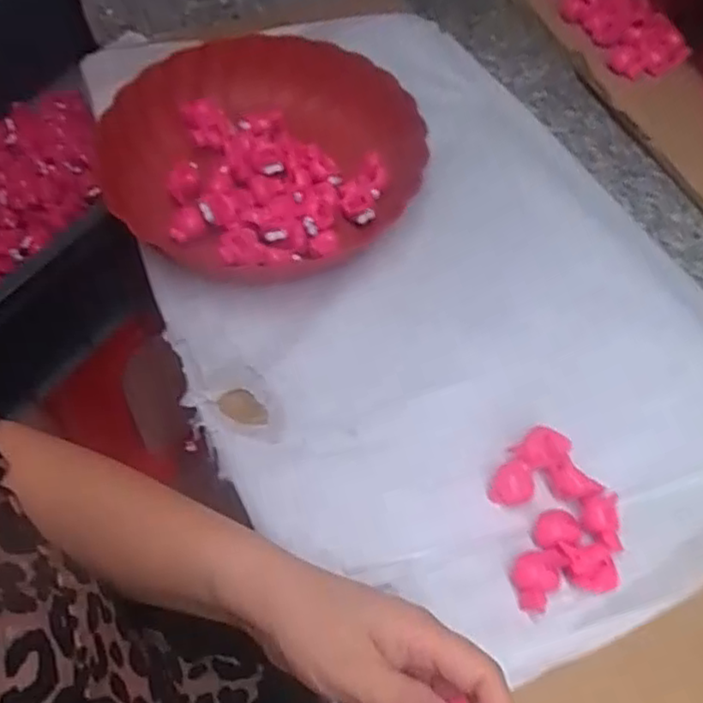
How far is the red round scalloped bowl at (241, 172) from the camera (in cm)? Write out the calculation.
Edge pixels: (95, 156), (428, 156)
True span ~ 26.8 cm
Apparent span = 428 - 95 = 333 px
Focal length ~ 680 px
Depth = focal length * true span / apparent span = 680 * 26.8 / 333 = 54.7 cm
